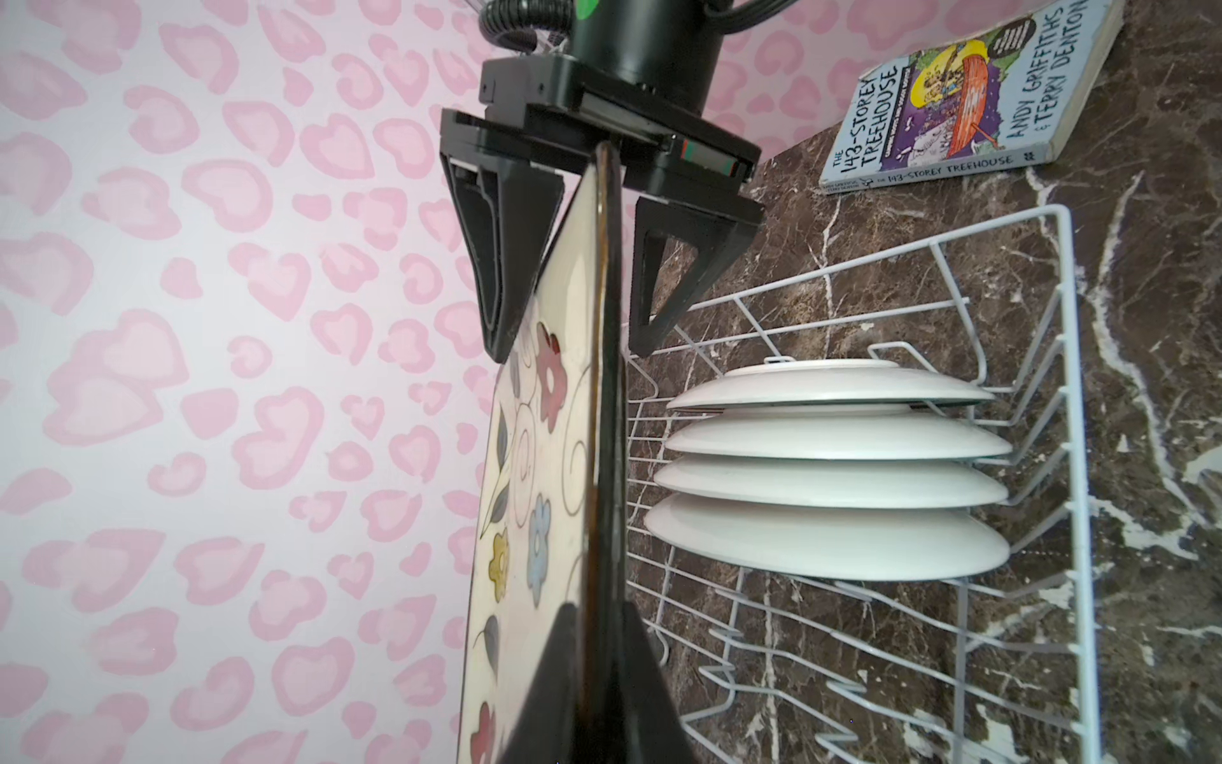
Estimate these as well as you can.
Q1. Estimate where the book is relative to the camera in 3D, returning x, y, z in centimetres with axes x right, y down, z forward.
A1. 33.8, -23.0, 38.5

